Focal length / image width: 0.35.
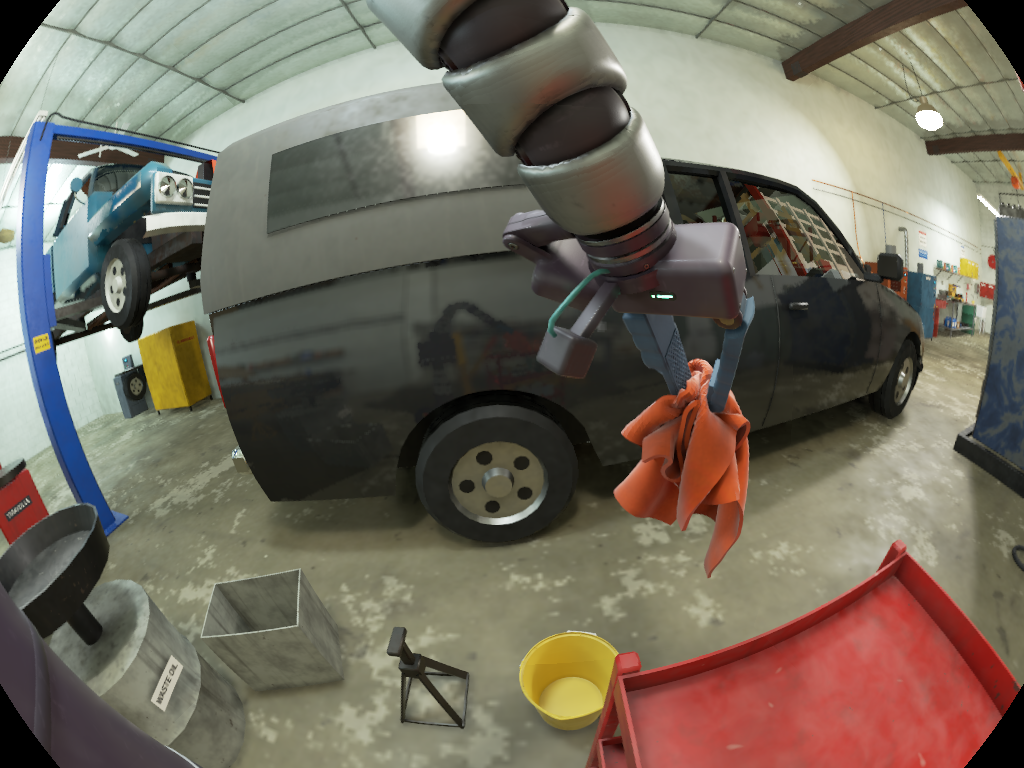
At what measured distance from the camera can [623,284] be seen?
0.690ft

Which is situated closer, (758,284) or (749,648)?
(749,648)

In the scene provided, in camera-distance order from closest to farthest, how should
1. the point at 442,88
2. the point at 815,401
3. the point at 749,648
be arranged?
1. the point at 749,648
2. the point at 442,88
3. the point at 815,401

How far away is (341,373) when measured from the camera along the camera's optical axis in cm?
125.5

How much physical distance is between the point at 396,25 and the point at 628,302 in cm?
22.3

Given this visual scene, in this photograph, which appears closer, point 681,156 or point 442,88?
point 442,88

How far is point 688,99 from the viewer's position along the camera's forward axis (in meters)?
3.545

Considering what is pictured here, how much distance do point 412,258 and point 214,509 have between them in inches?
94.05

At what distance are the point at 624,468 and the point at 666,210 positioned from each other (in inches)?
83.27

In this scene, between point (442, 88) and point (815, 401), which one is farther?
point (815, 401)

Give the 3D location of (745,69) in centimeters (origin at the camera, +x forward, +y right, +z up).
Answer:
(323.2, 374.3, 504.2)

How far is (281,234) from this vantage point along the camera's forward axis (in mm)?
1120

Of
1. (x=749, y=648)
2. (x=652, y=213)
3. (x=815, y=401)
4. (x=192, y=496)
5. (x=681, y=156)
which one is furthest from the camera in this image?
(x=681, y=156)

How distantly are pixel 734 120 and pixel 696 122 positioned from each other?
29.23 inches

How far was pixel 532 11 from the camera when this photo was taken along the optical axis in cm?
9.6

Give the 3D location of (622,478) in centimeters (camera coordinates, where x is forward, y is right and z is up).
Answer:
(201.2, 65.8, -56.3)

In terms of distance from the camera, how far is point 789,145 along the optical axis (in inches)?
142.30

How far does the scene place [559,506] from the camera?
1546mm

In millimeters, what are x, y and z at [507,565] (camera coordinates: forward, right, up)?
(1467, -20, -816)

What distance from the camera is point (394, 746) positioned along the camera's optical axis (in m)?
0.651

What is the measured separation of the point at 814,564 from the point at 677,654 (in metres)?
0.798

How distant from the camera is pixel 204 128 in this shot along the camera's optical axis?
3429mm

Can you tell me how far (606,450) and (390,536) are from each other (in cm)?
119.3
